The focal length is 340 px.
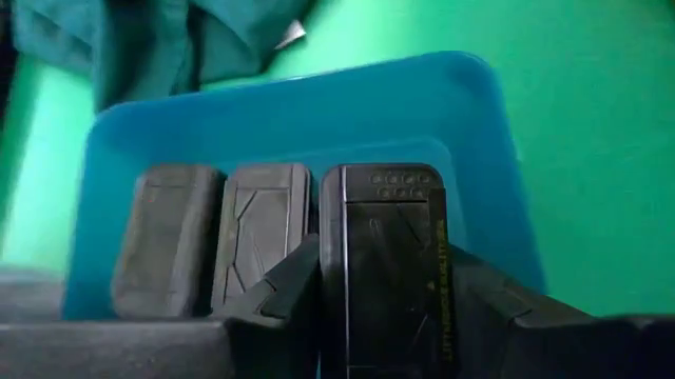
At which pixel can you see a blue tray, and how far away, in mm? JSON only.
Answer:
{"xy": [315, 116], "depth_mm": 179}

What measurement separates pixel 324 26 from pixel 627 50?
18.9cm

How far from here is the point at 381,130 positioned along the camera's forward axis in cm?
19.6

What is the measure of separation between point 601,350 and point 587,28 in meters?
0.242

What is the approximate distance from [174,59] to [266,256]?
0.594 feet

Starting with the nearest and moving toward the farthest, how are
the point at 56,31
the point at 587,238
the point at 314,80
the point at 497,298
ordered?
the point at 497,298
the point at 314,80
the point at 587,238
the point at 56,31

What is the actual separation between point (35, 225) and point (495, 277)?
28.6 cm

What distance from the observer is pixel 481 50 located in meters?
0.217

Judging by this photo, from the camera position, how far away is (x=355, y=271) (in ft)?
0.256

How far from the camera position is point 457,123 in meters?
0.177

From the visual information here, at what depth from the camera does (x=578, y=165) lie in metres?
0.189

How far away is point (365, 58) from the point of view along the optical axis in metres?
0.227

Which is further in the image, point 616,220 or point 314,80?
point 616,220

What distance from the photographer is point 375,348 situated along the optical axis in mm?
75

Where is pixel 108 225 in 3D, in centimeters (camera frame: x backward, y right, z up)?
(-16.2, -11.1, -1.6)

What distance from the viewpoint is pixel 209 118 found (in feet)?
0.570

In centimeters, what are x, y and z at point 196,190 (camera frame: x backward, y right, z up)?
(-12.3, -5.2, 0.1)

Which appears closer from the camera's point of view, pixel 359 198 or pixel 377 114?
pixel 359 198
